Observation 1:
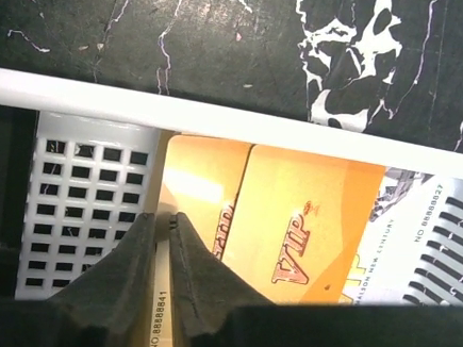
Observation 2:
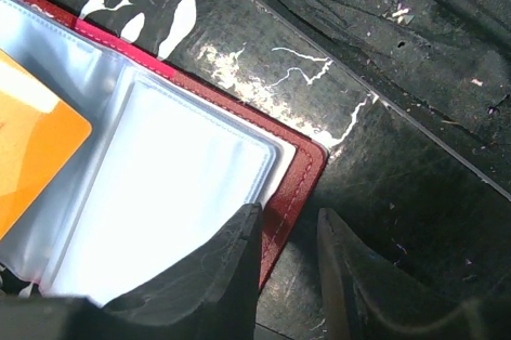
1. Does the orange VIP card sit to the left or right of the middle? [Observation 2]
left
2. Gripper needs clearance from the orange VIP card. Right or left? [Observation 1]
left
